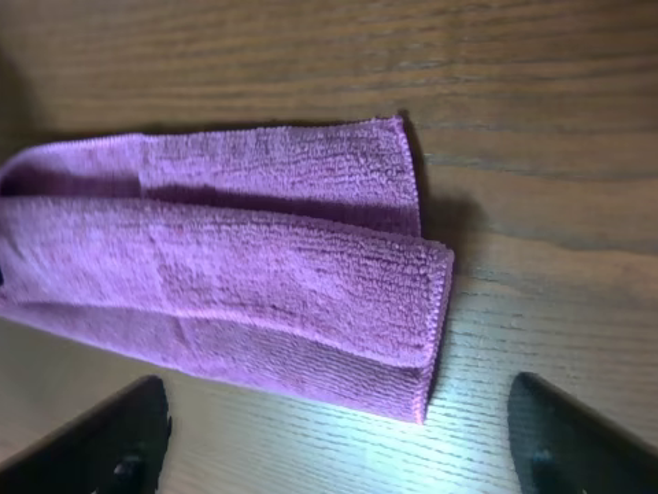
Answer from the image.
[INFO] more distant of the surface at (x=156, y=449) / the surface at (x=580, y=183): the surface at (x=580, y=183)
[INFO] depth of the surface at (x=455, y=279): 0.189 metres
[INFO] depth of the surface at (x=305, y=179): 0.192 metres
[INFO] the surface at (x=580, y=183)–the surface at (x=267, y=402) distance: 0.189 metres
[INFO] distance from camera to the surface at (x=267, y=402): 0.249 metres
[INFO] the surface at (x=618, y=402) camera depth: 0.173 metres
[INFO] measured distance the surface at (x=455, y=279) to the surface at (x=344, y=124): 0.082 metres
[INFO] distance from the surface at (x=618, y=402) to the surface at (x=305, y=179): 0.155 metres
